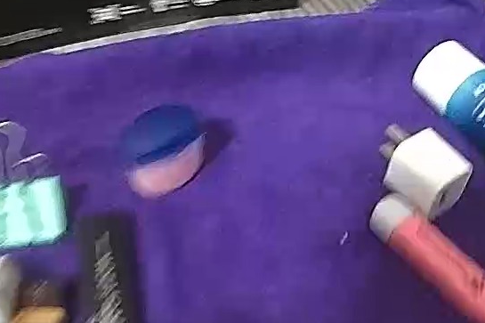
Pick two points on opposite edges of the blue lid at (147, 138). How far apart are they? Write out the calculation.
Real span: about 3.7 cm
Opposite edges: (121, 152), (195, 115)
Apparent span = sqrt((195 - 121)^2 + (152 - 115)^2) = 83 px
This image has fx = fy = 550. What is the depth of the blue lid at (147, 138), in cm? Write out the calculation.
Distance = focal length * real span / apparent span = 550 * 3.7 / 83 = 24.5 cm
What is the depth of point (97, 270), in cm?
21.7
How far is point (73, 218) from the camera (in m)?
0.24
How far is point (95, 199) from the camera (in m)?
0.25
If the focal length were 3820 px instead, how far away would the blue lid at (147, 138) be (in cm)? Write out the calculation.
Distance = focal length * real span / apparent span = 3820 * 3.7 / 83 = 170.3 cm
